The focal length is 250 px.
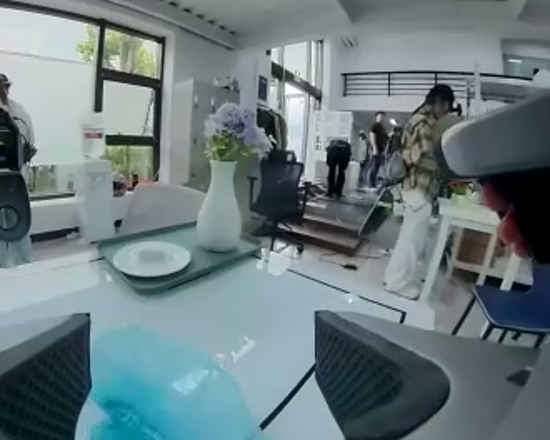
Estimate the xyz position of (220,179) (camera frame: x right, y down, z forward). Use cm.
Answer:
(-11.3, -8.7, 52.1)

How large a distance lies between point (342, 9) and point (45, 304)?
3452 millimetres

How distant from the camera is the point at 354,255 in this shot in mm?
2734

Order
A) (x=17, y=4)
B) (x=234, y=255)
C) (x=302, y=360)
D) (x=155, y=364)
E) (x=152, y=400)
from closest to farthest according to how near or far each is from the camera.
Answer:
(x=152, y=400) < (x=155, y=364) < (x=302, y=360) < (x=234, y=255) < (x=17, y=4)

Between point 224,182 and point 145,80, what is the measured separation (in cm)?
323.0

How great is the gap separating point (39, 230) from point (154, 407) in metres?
2.884

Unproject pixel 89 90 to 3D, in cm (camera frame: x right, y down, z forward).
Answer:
(-208.1, -149.5, 214.1)

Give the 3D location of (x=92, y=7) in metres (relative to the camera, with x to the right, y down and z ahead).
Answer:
(-1.837, -2.315, 1.669)

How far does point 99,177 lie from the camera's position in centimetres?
199.0

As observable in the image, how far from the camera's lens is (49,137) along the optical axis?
191.2 centimetres

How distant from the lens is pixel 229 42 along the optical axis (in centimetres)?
337.0

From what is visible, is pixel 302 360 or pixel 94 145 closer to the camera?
pixel 302 360

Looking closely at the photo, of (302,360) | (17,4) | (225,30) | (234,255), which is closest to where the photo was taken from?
(302,360)

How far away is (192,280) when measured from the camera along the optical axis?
1.436 feet

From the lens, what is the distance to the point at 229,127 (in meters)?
0.461

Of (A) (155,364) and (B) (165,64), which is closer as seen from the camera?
(A) (155,364)

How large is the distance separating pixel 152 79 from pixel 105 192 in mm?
1823

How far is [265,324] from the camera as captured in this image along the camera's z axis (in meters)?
0.362

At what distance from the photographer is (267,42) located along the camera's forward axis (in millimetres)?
3306

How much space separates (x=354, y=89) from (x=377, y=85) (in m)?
0.774

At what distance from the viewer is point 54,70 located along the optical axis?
1730 millimetres

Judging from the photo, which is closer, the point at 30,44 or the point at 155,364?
the point at 155,364

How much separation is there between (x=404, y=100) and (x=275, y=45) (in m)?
5.837
